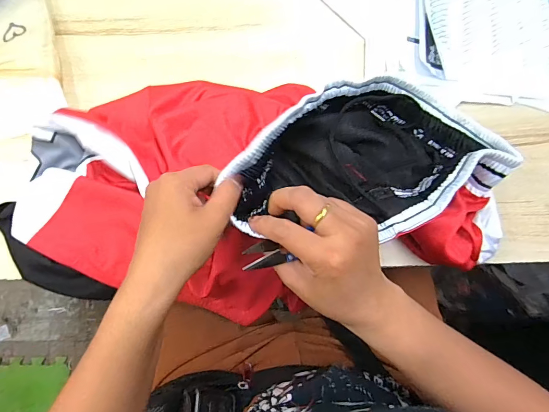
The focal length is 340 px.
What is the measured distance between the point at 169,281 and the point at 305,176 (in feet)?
0.579

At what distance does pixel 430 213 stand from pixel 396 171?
60 millimetres

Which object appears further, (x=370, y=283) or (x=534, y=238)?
(x=534, y=238)

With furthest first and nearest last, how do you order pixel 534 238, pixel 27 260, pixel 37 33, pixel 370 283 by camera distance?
pixel 534 238, pixel 37 33, pixel 27 260, pixel 370 283

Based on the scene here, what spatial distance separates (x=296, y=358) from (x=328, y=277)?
0.632ft

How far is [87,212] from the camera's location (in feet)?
1.109

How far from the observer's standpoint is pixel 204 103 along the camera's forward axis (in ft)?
1.191

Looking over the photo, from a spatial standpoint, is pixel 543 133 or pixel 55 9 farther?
pixel 543 133

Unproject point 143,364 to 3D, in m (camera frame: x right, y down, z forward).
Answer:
(-0.098, 0.118, 0.246)

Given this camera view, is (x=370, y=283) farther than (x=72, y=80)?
No

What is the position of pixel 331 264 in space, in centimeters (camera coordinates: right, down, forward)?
(3.8, 3.9, 23.2)

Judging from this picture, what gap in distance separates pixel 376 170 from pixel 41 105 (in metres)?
0.363

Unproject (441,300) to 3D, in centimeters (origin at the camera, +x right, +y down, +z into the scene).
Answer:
(48.2, 27.4, 103.2)

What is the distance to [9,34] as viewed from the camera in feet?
1.188

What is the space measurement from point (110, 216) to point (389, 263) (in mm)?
309

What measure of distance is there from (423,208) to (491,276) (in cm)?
66.2

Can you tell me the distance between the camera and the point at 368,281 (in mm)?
259

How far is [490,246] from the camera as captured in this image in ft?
1.220

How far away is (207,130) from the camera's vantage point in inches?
14.32

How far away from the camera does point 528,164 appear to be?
43.1 cm

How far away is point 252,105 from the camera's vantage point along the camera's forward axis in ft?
1.197

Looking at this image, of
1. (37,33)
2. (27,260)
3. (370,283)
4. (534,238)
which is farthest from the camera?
(534,238)

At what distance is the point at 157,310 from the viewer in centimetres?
23.5
